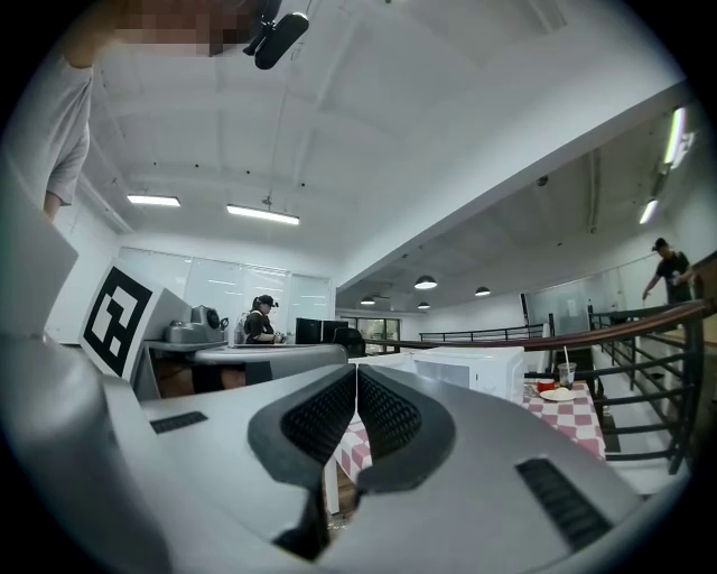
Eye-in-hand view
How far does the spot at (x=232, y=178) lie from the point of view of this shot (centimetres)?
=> 243.8 cm
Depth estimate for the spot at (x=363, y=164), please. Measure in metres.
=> 2.509 m
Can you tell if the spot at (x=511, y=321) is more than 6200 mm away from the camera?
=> No
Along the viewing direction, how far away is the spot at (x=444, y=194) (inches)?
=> 59.1 in
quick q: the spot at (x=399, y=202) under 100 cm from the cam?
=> No
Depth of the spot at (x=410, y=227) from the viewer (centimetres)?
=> 193.8 cm
